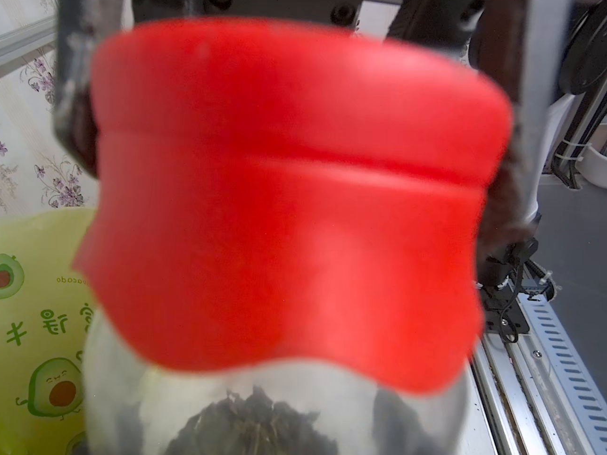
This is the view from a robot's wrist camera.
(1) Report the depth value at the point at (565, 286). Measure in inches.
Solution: 22.4
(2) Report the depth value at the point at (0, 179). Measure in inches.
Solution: 19.0
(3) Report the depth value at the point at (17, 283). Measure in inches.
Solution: 10.9
